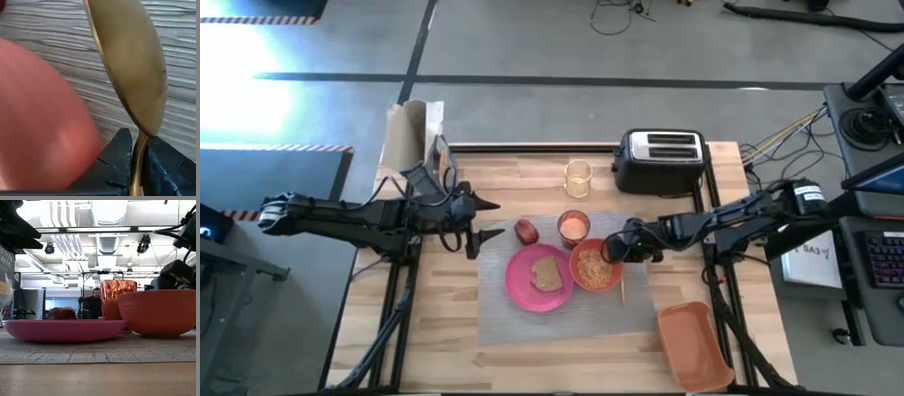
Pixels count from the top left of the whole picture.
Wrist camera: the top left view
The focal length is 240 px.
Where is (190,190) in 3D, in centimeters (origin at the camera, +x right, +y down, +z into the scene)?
(2.3, 2.3, 5.8)

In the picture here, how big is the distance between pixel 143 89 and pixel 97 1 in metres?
0.032

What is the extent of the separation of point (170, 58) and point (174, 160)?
5.3 centimetres

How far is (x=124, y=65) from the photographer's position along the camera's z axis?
0.077 m

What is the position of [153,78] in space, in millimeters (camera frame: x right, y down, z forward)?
(20, -7, 85)

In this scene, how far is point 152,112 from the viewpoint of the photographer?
87 mm

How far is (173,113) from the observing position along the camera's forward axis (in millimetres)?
116

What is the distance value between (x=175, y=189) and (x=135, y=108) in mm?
30

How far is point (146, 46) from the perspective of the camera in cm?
8.3

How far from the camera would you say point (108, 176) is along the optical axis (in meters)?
0.066

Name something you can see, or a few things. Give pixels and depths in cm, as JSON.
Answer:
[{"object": "wooden spoon", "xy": [129, 50], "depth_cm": 7.8}]

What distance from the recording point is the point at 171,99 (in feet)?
0.379

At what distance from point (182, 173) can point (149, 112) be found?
0.084 feet

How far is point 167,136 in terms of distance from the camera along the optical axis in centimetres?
12.1

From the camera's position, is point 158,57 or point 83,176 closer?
point 83,176

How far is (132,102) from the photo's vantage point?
0.080 meters
